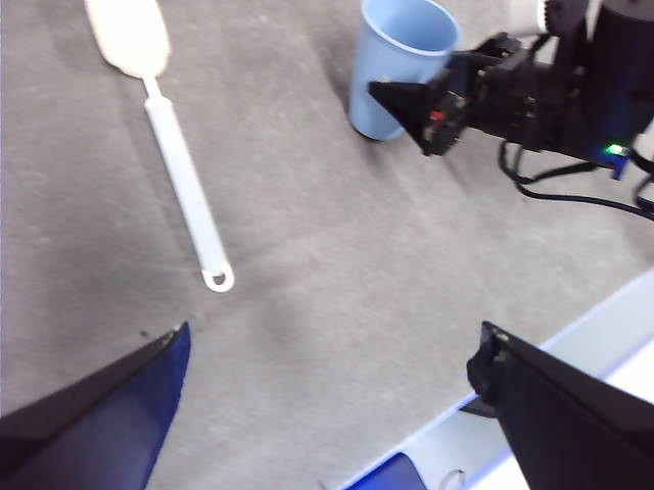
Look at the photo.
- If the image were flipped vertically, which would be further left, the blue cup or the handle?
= the handle
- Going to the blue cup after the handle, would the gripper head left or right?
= right
